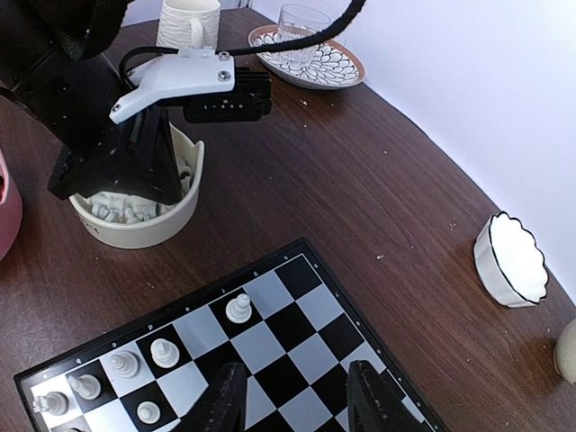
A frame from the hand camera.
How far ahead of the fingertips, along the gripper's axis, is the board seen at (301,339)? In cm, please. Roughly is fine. 11
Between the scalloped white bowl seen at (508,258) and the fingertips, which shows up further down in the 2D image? the fingertips
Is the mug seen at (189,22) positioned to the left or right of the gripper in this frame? left
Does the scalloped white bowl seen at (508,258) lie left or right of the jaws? right
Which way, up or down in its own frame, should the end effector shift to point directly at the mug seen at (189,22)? up
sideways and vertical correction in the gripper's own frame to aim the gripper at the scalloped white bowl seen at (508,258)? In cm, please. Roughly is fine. right 32, down 12
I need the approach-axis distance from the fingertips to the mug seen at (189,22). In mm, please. 377
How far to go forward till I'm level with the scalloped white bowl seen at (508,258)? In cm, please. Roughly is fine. 25
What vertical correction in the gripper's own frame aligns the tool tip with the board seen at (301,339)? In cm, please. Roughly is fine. down 9
